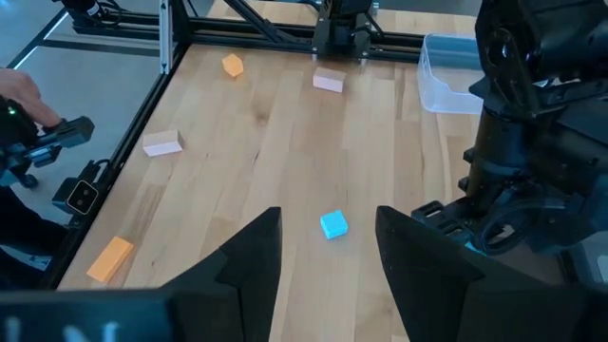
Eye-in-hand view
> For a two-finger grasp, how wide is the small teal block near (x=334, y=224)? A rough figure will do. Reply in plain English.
To grasp the small teal block near (x=334, y=224), the gripper must open about 37 mm.
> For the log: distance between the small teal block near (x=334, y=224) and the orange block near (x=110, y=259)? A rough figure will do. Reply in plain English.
The straight-line distance between the small teal block near (x=334, y=224) and the orange block near (x=110, y=259) is 337 mm.
